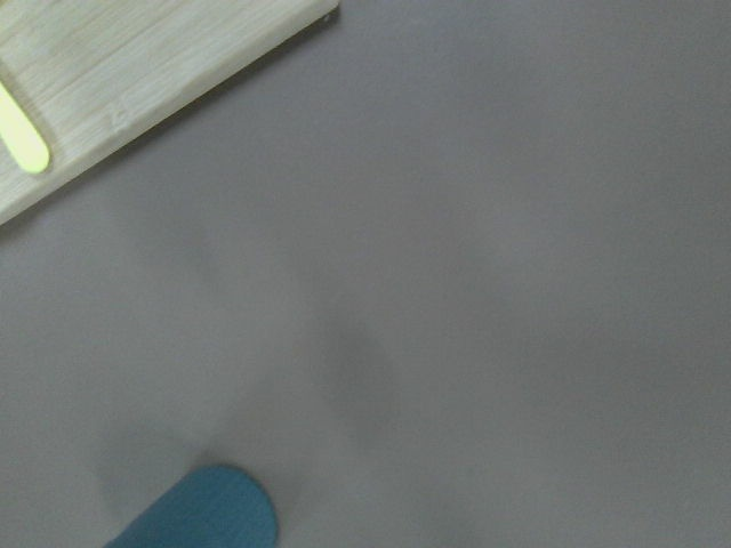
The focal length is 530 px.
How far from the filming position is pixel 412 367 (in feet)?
1.022

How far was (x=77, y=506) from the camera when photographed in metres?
0.380

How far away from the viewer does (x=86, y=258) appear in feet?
1.145

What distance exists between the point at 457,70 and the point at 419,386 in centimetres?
17.9

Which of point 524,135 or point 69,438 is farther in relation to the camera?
point 69,438

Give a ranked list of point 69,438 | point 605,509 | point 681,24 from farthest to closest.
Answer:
point 69,438 > point 605,509 > point 681,24

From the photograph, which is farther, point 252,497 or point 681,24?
point 252,497

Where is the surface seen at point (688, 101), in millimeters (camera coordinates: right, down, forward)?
(160, -85, 262)

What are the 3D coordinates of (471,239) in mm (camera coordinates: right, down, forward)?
(58, -18, 294)

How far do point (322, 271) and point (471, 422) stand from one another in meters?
0.125

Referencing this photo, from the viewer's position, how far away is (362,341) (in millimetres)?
316

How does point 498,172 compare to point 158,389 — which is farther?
point 158,389

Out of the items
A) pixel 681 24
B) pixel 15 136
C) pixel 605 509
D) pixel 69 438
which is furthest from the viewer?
pixel 69 438

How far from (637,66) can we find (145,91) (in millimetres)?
267

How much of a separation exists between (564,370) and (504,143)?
0.129m

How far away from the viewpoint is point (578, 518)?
302mm

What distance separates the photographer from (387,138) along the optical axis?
296mm

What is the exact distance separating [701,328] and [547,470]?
11.4 cm

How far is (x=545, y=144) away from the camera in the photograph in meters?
0.279

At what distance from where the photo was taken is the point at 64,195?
1.134ft

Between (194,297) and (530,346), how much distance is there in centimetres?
20.7

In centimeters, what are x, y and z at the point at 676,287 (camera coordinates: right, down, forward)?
(16.1, 0.8, 27.4)

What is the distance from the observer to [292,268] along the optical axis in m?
0.319
